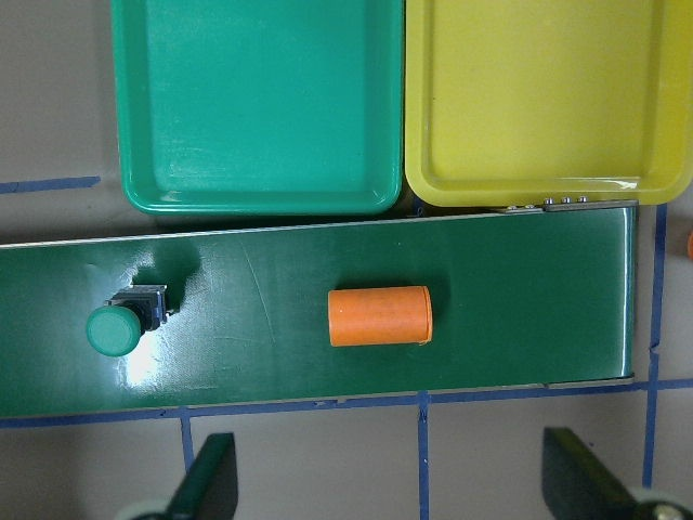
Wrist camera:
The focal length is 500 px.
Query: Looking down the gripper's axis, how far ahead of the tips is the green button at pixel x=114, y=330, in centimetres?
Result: ~20.7 centimetres
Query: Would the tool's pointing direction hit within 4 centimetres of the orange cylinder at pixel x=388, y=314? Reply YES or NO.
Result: YES
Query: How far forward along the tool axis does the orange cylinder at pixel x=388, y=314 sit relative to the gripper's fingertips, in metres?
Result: ~0.238 metres
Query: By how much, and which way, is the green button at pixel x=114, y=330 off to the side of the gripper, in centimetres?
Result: left 18.4 centimetres
